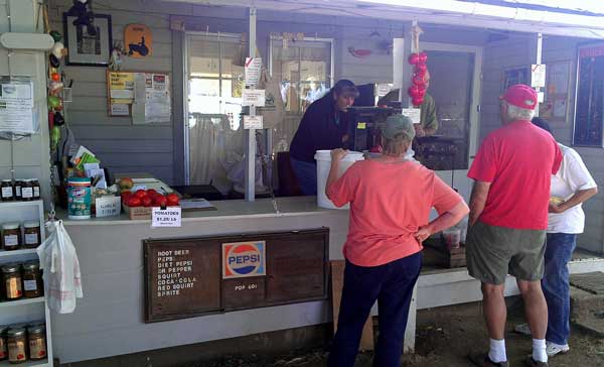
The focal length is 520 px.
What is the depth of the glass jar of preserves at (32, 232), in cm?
282.0
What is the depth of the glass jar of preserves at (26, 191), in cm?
280.5
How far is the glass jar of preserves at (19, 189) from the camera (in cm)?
279.5
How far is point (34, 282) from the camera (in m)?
2.828
